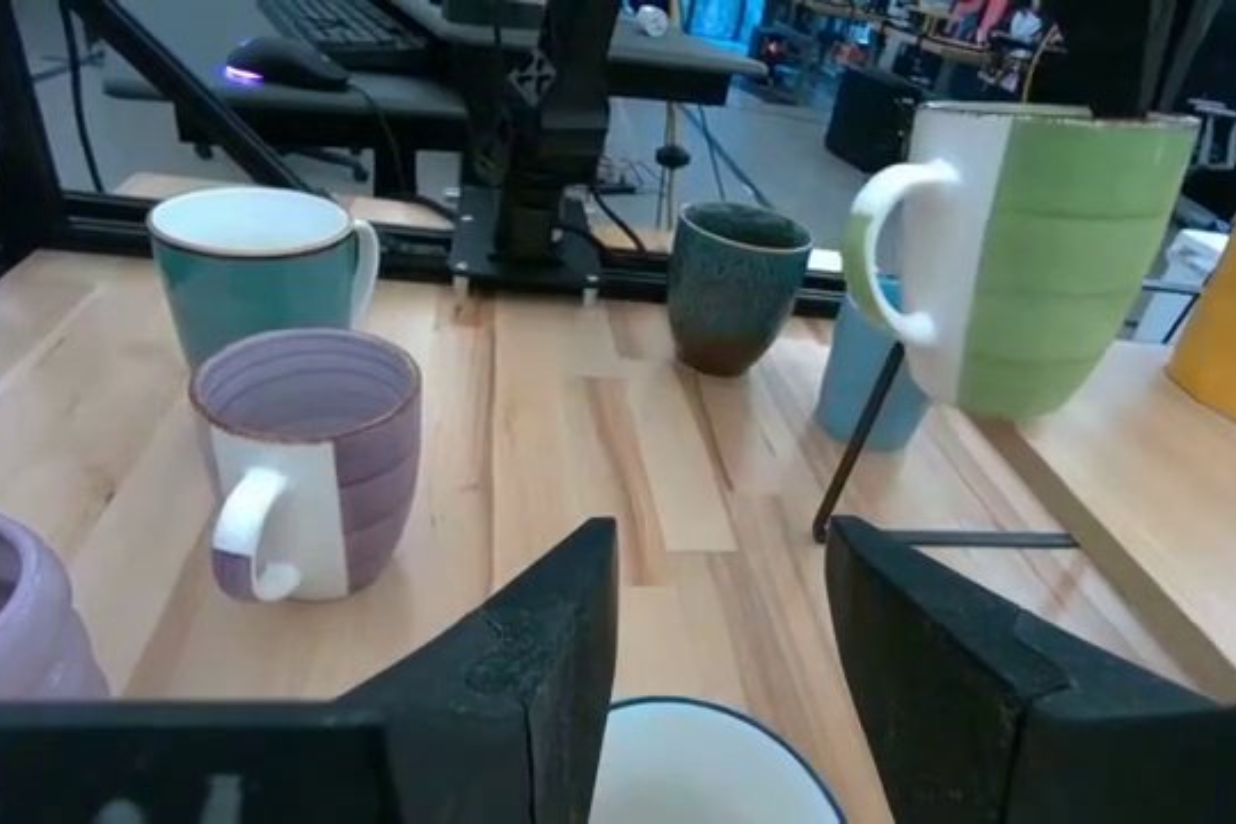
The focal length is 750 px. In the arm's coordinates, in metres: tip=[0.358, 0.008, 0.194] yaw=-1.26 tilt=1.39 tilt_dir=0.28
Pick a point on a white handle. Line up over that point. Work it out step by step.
White handle: pixel (257, 493)
Going straight down, the gripper lands: below the picture
Error right in the picture ~ -0.138 m
Error up in the picture ~ 0.132 m
Picture right, in the arm's axes = (cos(yaw), sin(yaw)) = (cos(-1.26), sin(-1.26)) = (0.306, -0.952)
Picture up, in the arm's axes = (-sin(yaw), cos(yaw)) = (0.952, 0.306)
Move = error right * picture right + error up * picture up = -0.138 * (0.306, -0.952) + 0.132 * (0.952, 0.306) = (0.083, 0.172) m
Goal = tip + move = (0.358, 0.008) + (0.083, 0.172) = (0.441, 0.180) m
Distance to move = sqrt(0.083**2 + 0.172**2) = 0.191 m
Already lined up (within 0.02 m)? 0.191 >= 0.02, so no
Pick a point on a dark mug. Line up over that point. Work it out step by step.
Dark mug: pixel (740, 248)
Going straight down, the gripper lands: below the picture
Error right in the picture ~ 0.057 m
Error up in the picture ~ 0.407 m
Picture right, in the arm's axes = (cos(yaw), sin(yaw)) = (cos(-1.26), sin(-1.26)) = (0.306, -0.952)
Picture up, in the arm's axes = (-sin(yaw), cos(yaw)) = (0.952, 0.306)
Move = error right * picture right + error up * picture up = 0.057 * (0.306, -0.952) + 0.407 * (0.952, 0.306) = (0.405, 0.070) m
Goal = tip + move = (0.358, 0.008) + (0.405, 0.070) = (0.763, 0.078) m
Distance to move = sqrt(0.405**2 + 0.070**2) = 0.411 m
Already lined up (within 0.02 m)? 0.411 >= 0.02, so no
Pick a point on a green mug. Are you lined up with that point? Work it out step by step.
Green mug: pixel (266, 252)
Going straight down, the gripper lands: below the picture
Error right in the picture ~ -0.189 m
Error up in the picture ~ 0.258 m
Picture right, in the arm's axes = (cos(yaw), sin(yaw)) = (cos(-1.26), sin(-1.26)) = (0.306, -0.952)
Picture up, in the arm's axes = (-sin(yaw), cos(yaw)) = (0.952, 0.306)
Move = error right * picture right + error up * picture up = -0.189 * (0.306, -0.952) + 0.258 * (0.952, 0.306) = (0.188, 0.259) m
Goal = tip + move = (0.358, 0.008) + (0.188, 0.259) = (0.546, 0.267) m
Distance to move = sqrt(0.188**2 + 0.259**2) = 0.320 m
Lined up (within 0.02 m)? 0.320 >= 0.02, so no
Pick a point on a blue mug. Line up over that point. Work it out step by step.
Blue mug: pixel (861, 344)
Going straight down, the gripper lands: below the picture
Error right in the picture ~ 0.144 m
Error up in the picture ~ 0.364 m
Picture right, in the arm's axes = (cos(yaw), sin(yaw)) = (cos(-1.26), sin(-1.26)) = (0.306, -0.952)
Picture up, in the arm's axes = (-sin(yaw), cos(yaw)) = (0.952, 0.306)
Move = error right * picture right + error up * picture up = 0.144 * (0.306, -0.952) + 0.364 * (0.952, 0.306) = (0.391, -0.026) m
Goal = tip + move = (0.358, 0.008) + (0.391, -0.026) = (0.749, -0.018) m
Distance to move = sqrt(0.391**2 + (-0.026)**2) = 0.392 m
Already lined up (within 0.02 m)? 0.392 >= 0.02, so no
